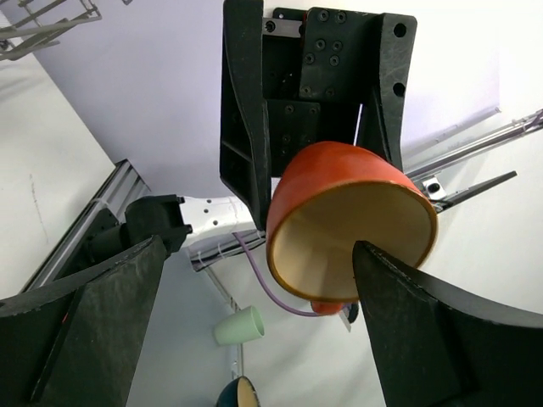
<question>Pick the nearer of point (x=406, y=126) and point (x=254, y=362). Tell me briefly.</question>
<answer>Looks like point (x=406, y=126).</answer>
<question>Pick the nearer of point (x=57, y=13) and point (x=405, y=369). Tell me briefly.</question>
<answer>Looks like point (x=405, y=369).</answer>
<question>Pick the nearer of point (x=525, y=220) and point (x=473, y=297). Tell me briefly.</question>
<answer>Looks like point (x=473, y=297).</answer>
<question>Distance from point (x=235, y=145) to point (x=473, y=297)? Tell me briefly.</question>
<answer>Approximately 14.5 cm.</answer>
